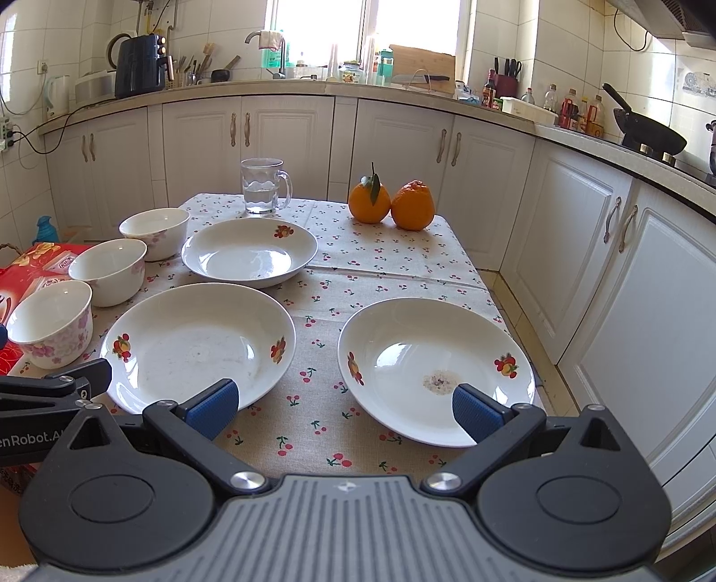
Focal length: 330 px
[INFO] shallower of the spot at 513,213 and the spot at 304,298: spot at 304,298
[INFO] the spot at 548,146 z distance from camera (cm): 101
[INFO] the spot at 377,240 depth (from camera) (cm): 55
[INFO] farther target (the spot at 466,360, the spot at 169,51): spot at 169,51
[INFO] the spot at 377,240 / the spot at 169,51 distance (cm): 178
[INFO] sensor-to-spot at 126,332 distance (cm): 27
